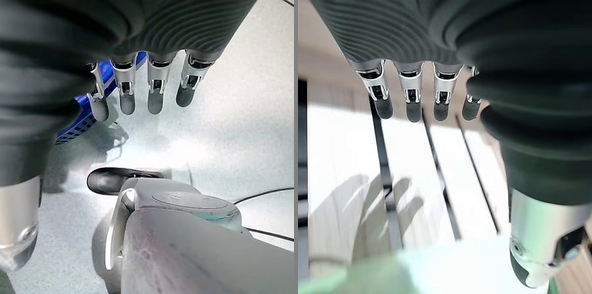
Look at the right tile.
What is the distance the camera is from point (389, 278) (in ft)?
0.622

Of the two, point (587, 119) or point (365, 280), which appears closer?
point (587, 119)

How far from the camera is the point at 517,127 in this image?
0.224ft

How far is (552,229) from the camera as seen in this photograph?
0.077 metres

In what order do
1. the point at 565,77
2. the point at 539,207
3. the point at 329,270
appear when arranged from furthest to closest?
the point at 329,270, the point at 539,207, the point at 565,77

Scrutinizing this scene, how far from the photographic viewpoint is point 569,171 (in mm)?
67

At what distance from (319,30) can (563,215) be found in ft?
0.887

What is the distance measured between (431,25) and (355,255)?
0.678 ft

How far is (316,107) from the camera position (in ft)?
0.730

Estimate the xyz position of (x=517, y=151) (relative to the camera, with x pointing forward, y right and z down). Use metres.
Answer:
(0.072, 0.026, 0.002)

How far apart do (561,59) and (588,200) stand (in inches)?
1.94

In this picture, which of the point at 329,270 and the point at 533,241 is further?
the point at 329,270

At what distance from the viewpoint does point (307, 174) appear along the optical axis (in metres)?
0.187

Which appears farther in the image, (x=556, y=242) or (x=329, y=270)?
(x=329, y=270)

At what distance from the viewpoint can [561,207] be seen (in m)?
0.073

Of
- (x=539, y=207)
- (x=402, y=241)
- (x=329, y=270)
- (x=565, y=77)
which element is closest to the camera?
(x=565, y=77)

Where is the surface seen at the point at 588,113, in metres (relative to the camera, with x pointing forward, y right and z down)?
(0.058, 0.040, -0.009)

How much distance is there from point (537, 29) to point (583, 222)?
69 mm

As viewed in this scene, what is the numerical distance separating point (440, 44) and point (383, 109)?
0.309 feet

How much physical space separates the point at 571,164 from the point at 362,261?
0.665 ft

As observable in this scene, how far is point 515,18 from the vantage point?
0.051m

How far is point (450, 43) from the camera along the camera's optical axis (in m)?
0.067

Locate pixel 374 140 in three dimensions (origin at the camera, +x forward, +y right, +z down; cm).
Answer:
(25.7, -9.6, -0.9)
